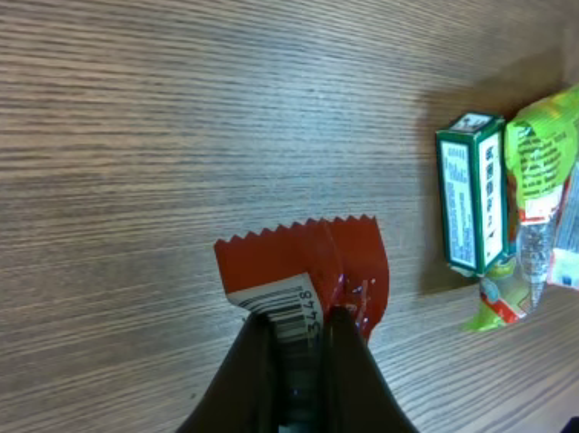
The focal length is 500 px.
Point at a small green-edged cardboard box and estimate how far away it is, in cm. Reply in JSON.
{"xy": [471, 141], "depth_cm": 27.3}
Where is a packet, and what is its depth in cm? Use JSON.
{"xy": [299, 270], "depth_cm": 8.8}
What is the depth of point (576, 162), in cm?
32.1
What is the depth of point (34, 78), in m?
0.16
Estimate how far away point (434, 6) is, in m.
0.27
